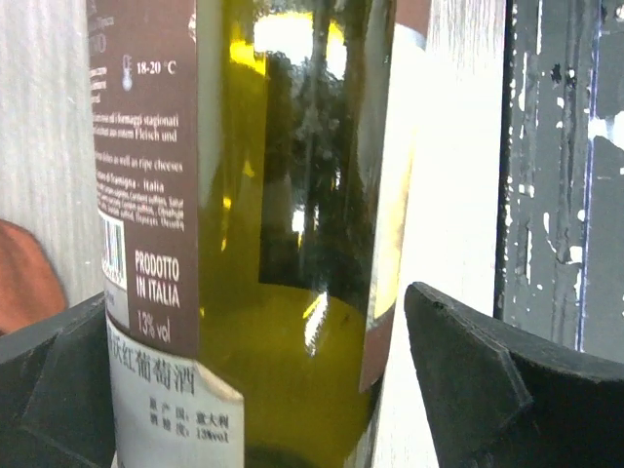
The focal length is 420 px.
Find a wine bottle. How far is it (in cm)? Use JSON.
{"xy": [239, 83], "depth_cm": 6.8}
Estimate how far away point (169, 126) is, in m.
0.071
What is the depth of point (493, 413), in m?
0.085
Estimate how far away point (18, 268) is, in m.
0.286
